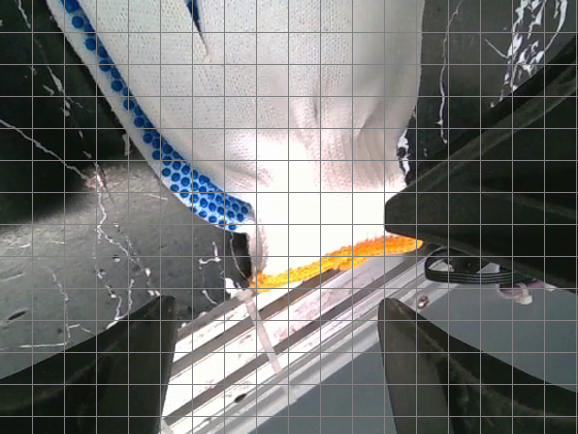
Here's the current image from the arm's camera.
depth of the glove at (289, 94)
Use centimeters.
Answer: About 19.0 cm.
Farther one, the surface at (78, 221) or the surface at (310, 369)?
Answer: The surface at (310, 369).
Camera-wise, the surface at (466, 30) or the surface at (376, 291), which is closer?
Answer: The surface at (466, 30).
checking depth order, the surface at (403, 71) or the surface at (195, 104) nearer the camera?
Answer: The surface at (195, 104).
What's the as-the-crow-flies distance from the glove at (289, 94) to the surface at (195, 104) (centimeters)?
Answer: About 3.9 cm.
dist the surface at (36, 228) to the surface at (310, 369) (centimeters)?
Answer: About 17.9 cm.
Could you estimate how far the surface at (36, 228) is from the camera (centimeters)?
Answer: About 16.7 cm.
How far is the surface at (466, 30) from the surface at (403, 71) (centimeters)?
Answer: About 6.3 cm.
